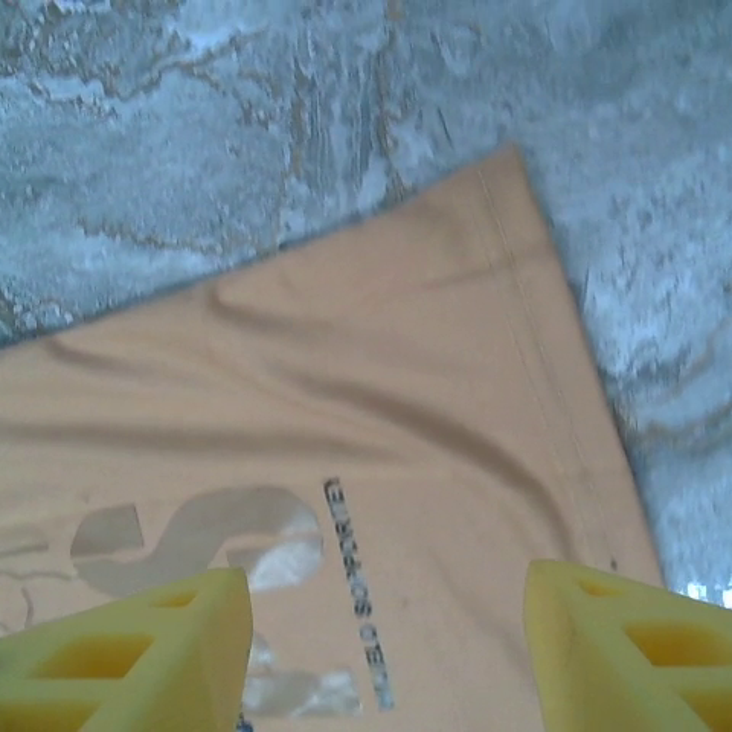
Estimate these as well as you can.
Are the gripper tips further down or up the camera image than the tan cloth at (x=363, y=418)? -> down
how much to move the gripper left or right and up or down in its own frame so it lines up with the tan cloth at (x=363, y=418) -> 0.6cm to the left, 2.2cm down
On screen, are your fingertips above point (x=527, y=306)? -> no
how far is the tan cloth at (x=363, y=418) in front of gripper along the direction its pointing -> ~9.3cm
